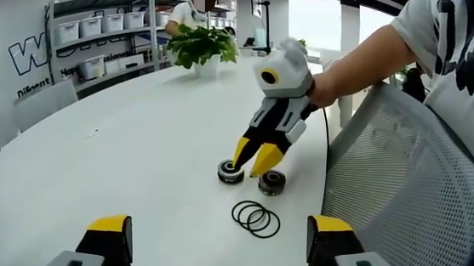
| object width the small round metal wheel seen at [229, 175] | 4 centimeters |
| lens-to-small round metal wheel seen at [229, 175] distance | 27 centimeters |
| the green plant seen at [195, 46] camera depth | 79 centimeters |
